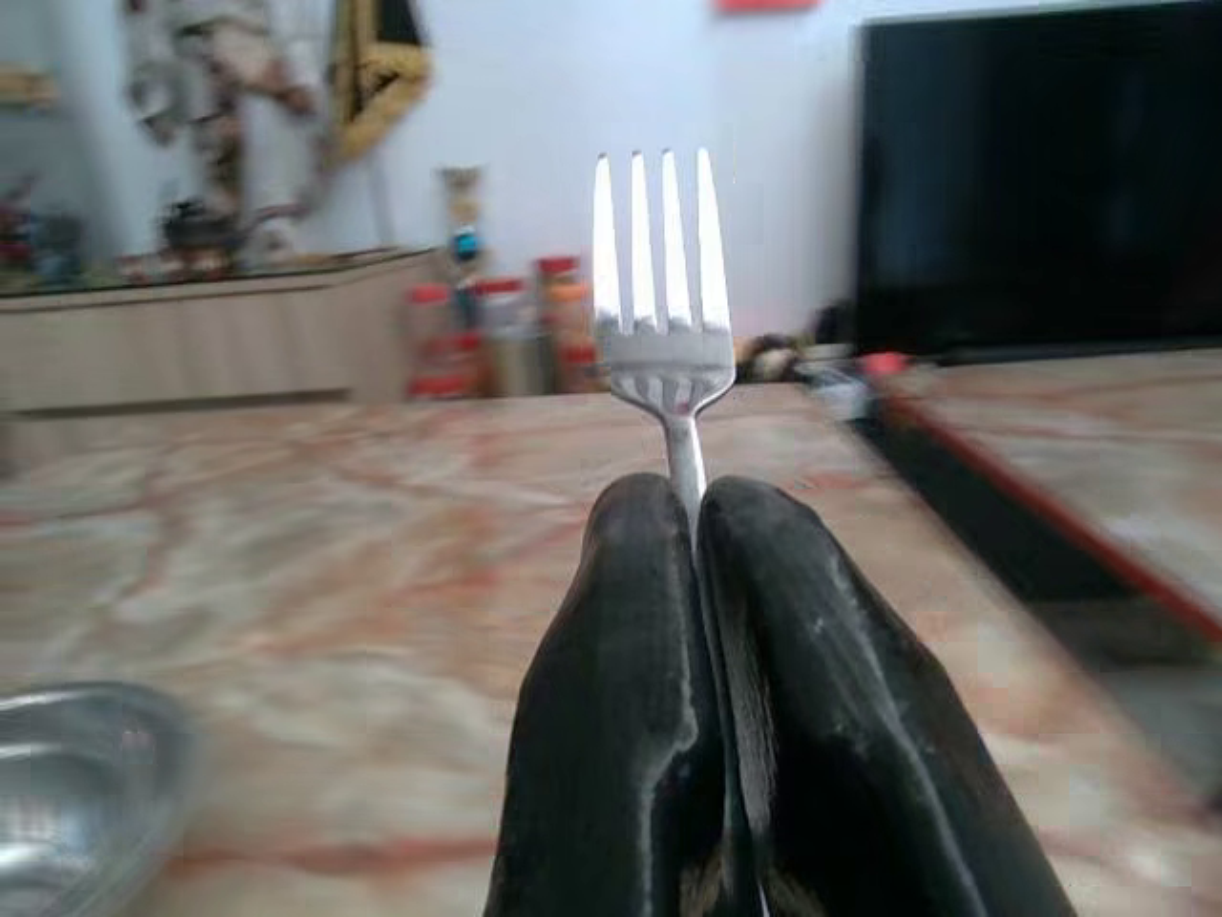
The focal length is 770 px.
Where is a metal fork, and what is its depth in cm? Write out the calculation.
Position in the image: (669, 371)
Edge pixels: (598, 349), (729, 335)
Size in the image = √((729 − 598)² + (349 − 335)²) = 132 px
Real size ≈ 2.2 cm
Depth = focal length × real size / size in the image = 770 × 2.2 / 132 = 12.8 cm
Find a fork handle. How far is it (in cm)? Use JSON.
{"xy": [684, 459], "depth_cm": 11.2}
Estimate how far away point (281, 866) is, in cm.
28.4
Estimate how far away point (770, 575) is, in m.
0.072
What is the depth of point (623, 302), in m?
0.140
